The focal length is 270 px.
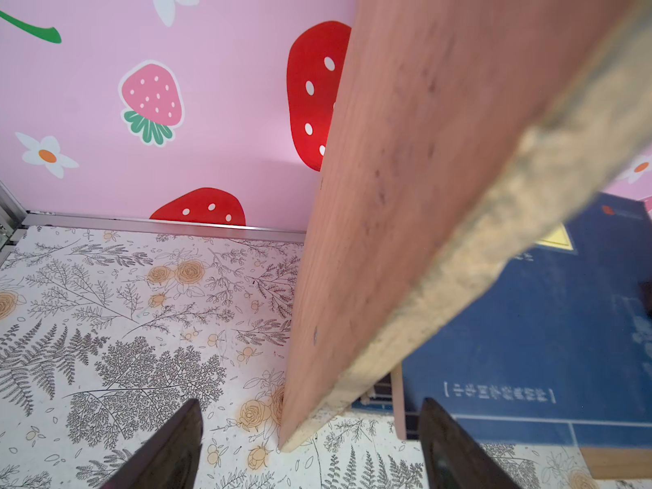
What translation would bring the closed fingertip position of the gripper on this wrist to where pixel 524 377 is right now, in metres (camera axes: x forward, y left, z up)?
(0.020, -0.085, 0.005)

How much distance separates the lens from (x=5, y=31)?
264 mm

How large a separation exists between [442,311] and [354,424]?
0.315m

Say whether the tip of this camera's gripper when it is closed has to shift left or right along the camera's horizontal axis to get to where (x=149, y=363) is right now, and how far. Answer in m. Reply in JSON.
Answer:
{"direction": "left", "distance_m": 0.202}

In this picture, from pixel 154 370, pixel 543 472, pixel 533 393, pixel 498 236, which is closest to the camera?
pixel 498 236

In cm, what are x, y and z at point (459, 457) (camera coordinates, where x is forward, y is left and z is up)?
(7.3, -3.6, -5.3)

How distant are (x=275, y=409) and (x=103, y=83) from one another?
40.0cm

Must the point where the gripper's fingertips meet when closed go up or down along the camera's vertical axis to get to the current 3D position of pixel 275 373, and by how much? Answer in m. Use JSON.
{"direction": "down", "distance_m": 0.095}

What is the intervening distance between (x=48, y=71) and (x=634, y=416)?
52.8 cm

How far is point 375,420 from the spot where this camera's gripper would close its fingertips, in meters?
0.280

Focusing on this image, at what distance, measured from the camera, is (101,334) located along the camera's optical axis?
0.313 metres

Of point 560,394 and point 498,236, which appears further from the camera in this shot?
point 560,394

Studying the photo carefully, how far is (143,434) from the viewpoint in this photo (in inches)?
10.46

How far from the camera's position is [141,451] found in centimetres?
6.7

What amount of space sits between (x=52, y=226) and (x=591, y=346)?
1.971ft

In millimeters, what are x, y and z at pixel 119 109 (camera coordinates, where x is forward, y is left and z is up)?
(327, 251, 154)

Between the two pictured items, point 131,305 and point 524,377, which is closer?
point 524,377

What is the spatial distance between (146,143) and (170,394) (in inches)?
11.79

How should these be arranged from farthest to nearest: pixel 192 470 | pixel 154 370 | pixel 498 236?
1. pixel 154 370
2. pixel 192 470
3. pixel 498 236

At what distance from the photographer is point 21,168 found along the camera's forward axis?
14.16 inches

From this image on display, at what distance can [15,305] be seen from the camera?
311 millimetres

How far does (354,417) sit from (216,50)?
0.419 meters

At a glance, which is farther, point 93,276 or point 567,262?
point 93,276

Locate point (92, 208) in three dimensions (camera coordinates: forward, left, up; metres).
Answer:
(0.419, 0.371, 0.054)

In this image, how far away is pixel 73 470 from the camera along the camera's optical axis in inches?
9.35

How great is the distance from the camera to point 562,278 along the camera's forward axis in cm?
14.1

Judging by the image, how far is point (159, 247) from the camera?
0.403 meters
